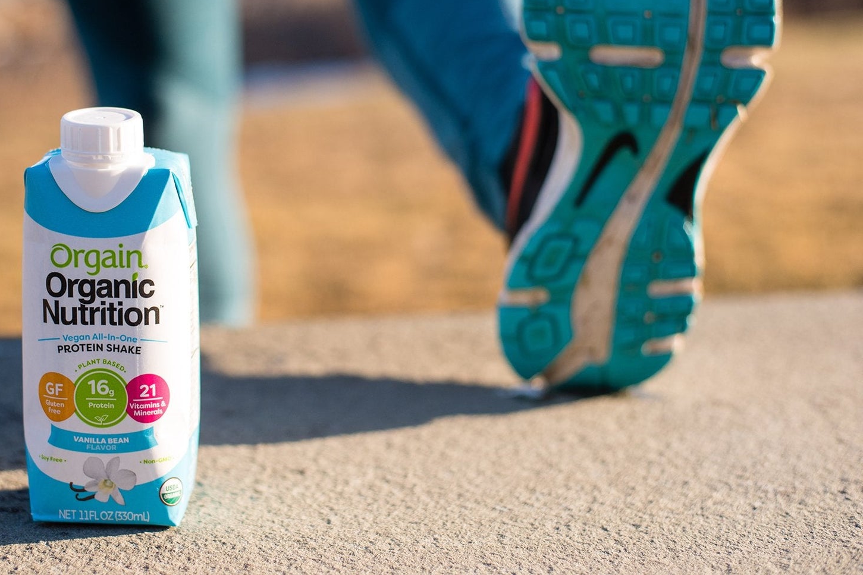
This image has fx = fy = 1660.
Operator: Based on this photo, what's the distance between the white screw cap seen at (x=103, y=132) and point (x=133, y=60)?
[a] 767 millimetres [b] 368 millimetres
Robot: [b] 368 millimetres
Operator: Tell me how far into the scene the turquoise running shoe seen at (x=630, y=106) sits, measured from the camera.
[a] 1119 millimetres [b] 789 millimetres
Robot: [b] 789 millimetres
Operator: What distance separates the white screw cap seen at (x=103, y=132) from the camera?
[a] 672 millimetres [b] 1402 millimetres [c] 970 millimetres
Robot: [a] 672 millimetres
